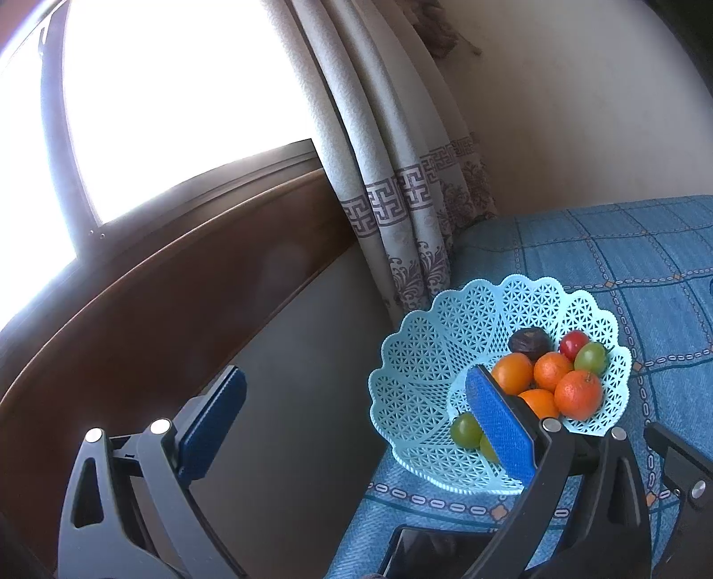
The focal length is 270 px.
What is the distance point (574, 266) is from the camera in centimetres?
28.2

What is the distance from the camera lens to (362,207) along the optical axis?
299 mm

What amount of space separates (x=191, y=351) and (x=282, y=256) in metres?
0.135

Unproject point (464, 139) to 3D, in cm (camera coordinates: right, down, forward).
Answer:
(30.7, -42.8, 63.7)

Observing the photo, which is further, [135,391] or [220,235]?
[220,235]

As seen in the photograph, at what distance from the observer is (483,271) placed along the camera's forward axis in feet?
1.181

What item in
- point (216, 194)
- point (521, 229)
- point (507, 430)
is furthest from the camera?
point (521, 229)

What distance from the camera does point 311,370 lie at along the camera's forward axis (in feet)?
0.956

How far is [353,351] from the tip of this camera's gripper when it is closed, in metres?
0.216

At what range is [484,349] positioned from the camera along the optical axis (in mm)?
254

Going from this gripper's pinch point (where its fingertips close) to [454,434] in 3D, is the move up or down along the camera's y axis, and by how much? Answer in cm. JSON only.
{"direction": "down", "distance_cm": 7.1}

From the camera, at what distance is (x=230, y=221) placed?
234 millimetres

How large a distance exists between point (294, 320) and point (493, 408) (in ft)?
0.763

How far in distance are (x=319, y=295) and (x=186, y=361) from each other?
0.168m

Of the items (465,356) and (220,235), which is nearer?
(220,235)

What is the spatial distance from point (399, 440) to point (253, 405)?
14.1 cm

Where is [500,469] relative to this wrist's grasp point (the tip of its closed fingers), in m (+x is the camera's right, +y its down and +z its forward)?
(0.099, 0.085, 0.008)

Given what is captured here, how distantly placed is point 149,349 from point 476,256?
0.429 meters

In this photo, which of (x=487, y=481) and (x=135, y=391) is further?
(x=135, y=391)

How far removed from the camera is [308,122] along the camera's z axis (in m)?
0.262

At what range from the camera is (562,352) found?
6.85 inches

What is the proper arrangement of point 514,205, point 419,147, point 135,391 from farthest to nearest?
1. point 514,205
2. point 419,147
3. point 135,391

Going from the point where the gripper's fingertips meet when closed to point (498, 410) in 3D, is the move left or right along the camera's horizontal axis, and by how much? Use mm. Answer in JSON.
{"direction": "right", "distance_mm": 49}

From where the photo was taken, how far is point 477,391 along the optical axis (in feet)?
0.314

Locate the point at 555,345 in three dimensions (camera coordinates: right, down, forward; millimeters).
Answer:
(189, 50, 206)

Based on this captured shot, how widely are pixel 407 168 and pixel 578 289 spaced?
9.88 inches

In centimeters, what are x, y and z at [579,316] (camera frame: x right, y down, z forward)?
(20.4, 2.2, 18.6)
